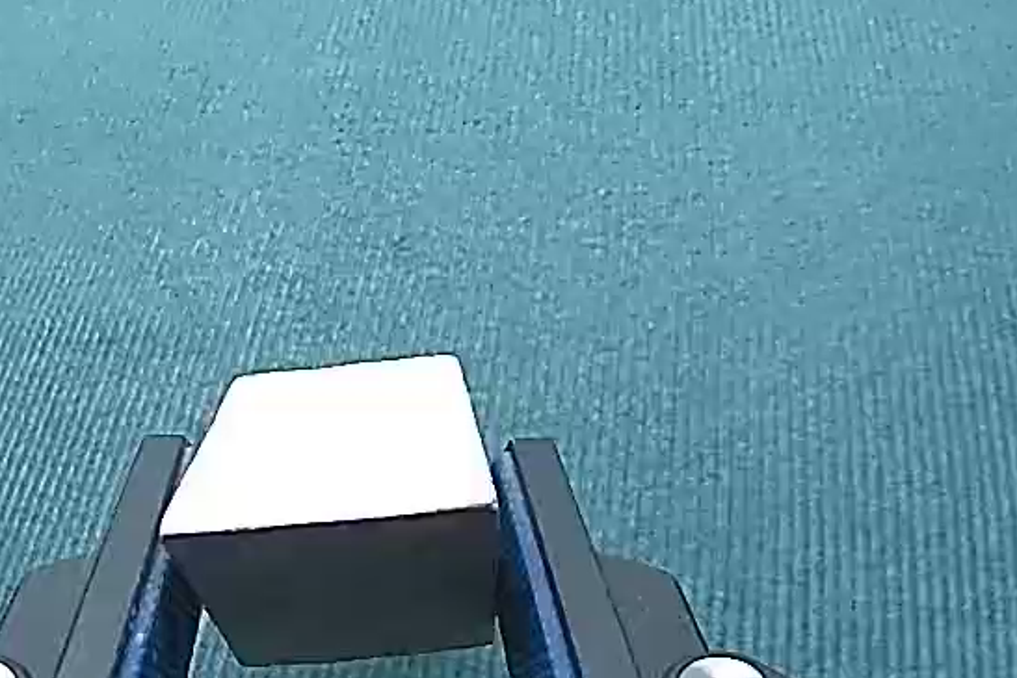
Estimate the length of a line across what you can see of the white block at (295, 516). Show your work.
Real size ≈ 3.0 cm
Opposite edges: (161, 530), (495, 497)
Size in pixels = √((495 - 161)² + (530 - 497)²) = 336 px
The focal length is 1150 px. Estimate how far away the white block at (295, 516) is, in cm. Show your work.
Depth = focal length × real size / size in pixels = 1150 × 3.0 / 336 = 10.3 cm
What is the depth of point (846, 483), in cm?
15.3
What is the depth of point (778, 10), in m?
0.226
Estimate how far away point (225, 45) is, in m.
0.258
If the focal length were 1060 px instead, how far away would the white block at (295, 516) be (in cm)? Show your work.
Depth = focal length × real size / size in pixels = 1060 × 3.0 / 336 = 9.5 cm
